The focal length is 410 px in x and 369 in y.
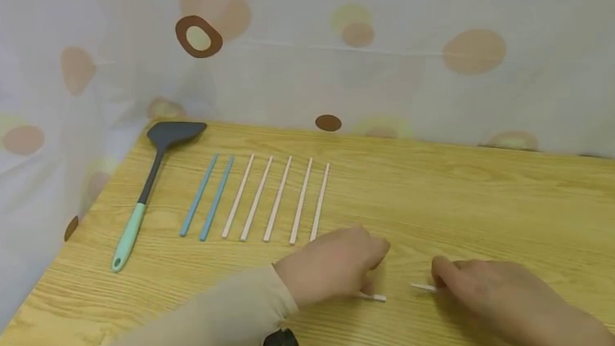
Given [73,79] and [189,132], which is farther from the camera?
[189,132]

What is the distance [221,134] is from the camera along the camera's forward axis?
69.3 centimetres

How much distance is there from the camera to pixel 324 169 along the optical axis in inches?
24.97

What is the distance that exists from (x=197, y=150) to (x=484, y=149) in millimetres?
465

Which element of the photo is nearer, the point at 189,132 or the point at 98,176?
the point at 98,176

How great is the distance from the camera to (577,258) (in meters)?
0.526

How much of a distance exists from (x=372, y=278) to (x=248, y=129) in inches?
13.57

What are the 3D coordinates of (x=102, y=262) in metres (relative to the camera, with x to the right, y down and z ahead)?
(-0.274, 0.133, 0.539)

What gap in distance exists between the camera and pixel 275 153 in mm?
659

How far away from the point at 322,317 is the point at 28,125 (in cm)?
41.9

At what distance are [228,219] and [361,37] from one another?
0.333 m

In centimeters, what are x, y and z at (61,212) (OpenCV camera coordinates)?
(-33.6, 6.0, 54.0)

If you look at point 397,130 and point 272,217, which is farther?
point 397,130

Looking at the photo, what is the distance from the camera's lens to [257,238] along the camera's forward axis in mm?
554

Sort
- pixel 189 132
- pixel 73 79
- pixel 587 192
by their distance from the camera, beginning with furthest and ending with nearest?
pixel 189 132 > pixel 587 192 > pixel 73 79

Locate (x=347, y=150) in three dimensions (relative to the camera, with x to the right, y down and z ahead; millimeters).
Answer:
(65, -41, 661)

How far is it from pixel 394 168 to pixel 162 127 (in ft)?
1.319

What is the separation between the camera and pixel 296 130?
2.248 feet

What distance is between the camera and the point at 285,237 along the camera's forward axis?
0.553m

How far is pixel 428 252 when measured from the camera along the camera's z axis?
0.536 metres

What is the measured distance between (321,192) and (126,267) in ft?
0.950

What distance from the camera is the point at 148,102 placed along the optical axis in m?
0.680

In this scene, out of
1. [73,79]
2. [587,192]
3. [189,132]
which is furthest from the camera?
[189,132]
